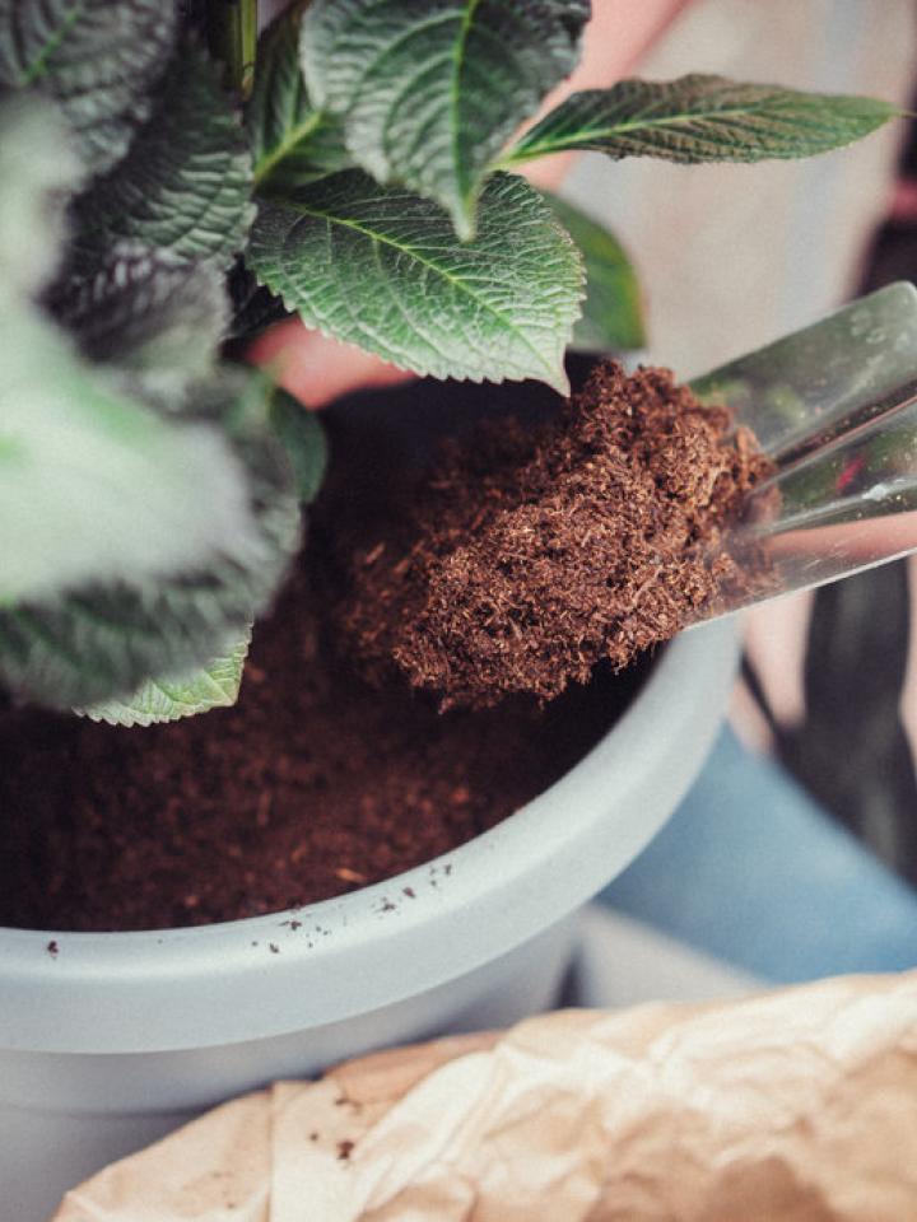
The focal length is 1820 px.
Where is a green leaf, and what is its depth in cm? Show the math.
Position in the image: (701, 121)
Edges: (506, 155), (895, 113)
Size in pixels = sqrt((895 - 506)**2 + (155 - 113)**2) = 391 px
Real size ~ 9.5 cm
Depth = focal length * real size / size in pixels = 1820 * 9.5 / 391 = 44.2 cm
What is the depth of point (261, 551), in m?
0.36
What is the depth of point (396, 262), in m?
0.43
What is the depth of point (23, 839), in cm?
51.3
